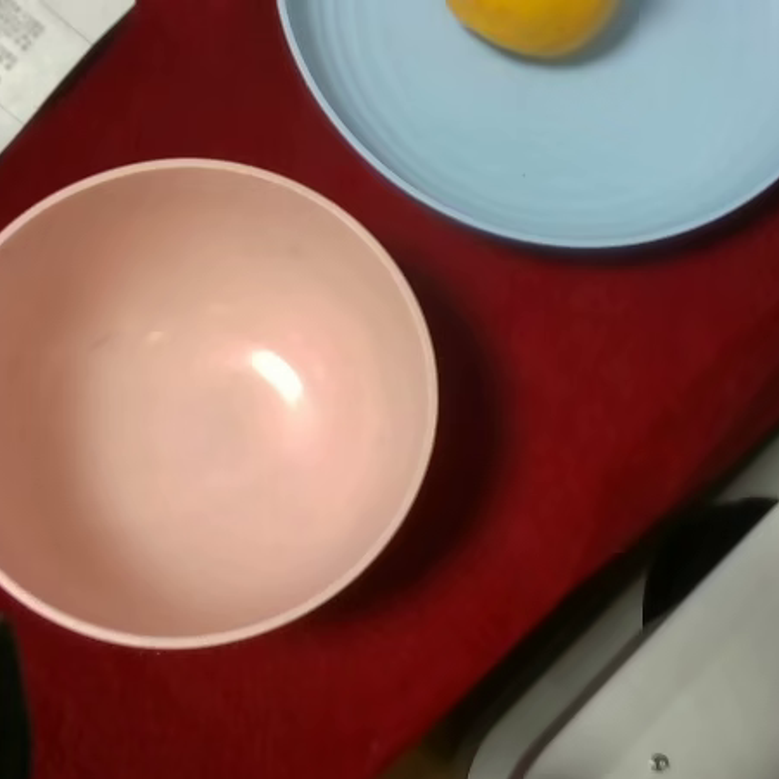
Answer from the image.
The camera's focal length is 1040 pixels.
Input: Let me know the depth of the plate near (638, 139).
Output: About 40.8 cm.
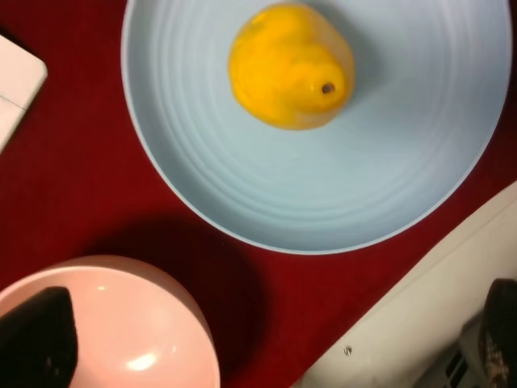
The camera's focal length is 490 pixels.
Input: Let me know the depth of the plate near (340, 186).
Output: About 32.7 cm.
